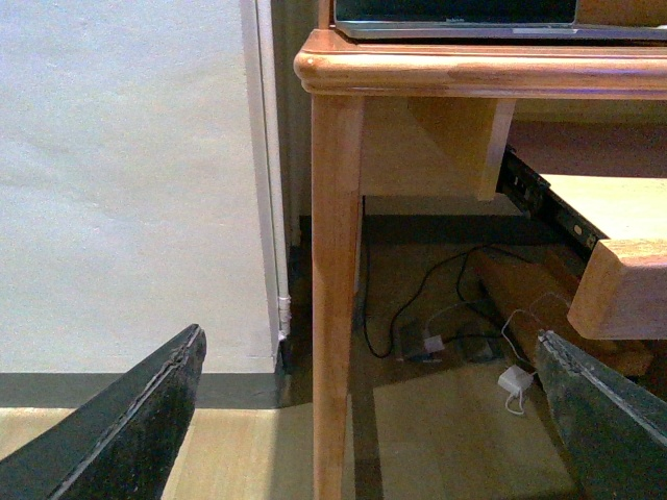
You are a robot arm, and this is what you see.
distance camera to the white adapter near [513, 382] (metres): 0.978
the white adapter near [513, 382] to the white wall near [126, 177] straight line (metres): 0.919
the surface at [569, 86] or the surface at [233, 116] in front: surface at [569, 86]
proximity winner the white wall near [126, 177] vs the surface at [365, 94]: surface at [365, 94]
further back: the surface at [520, 160] or the surface at [161, 176]: surface at [161, 176]
camera-to-surface at [24, 71] distance (metres): 0.541
camera depth of the surface at [118, 221] (metres): 0.663
